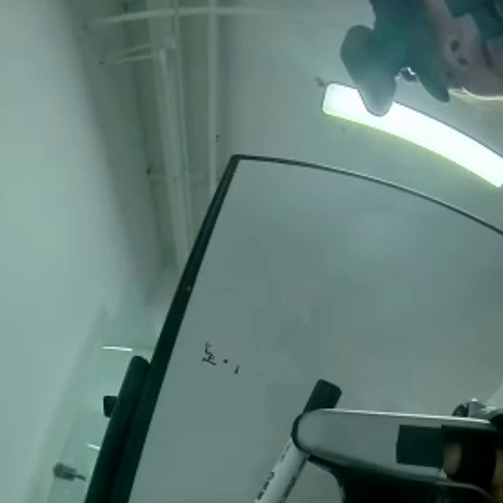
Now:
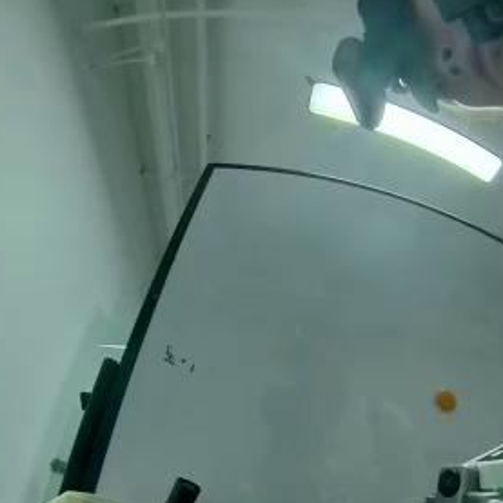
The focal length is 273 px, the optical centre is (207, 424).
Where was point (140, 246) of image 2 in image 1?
[145, 246]
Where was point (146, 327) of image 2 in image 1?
[179, 322]
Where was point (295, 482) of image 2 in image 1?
hidden
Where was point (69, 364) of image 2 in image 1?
[73, 367]
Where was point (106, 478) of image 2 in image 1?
[135, 499]
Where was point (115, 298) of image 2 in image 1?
[119, 301]
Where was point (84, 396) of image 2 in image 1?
[109, 401]
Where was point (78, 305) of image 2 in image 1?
[82, 307]
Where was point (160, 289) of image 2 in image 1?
[191, 281]
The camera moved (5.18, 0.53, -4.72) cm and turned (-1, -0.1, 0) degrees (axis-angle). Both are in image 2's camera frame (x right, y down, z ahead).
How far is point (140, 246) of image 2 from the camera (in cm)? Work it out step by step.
Same point in image 1: (145, 246)
Lens distortion: too large to triangulate
Estimated depth ~ 231.0 cm
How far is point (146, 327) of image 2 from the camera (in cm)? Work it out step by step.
Same point in image 1: (179, 322)
Lens distortion: small
With the camera's turn undone = (179, 322) rotated by (1, 0.1, 0) degrees = (179, 317)
Disparity in x = 179 - 146 = 33 px
Pixels from centre = 179 - 207 = -28 px
Depth = (focal length * move right - pixels from centre * move ahead) / disparity = (273 * 5.18 - (-28) * (-4.72)) / 33 = (1414.14 - 132.16) / 33 = 1281.98 / 33 = 38.8 cm
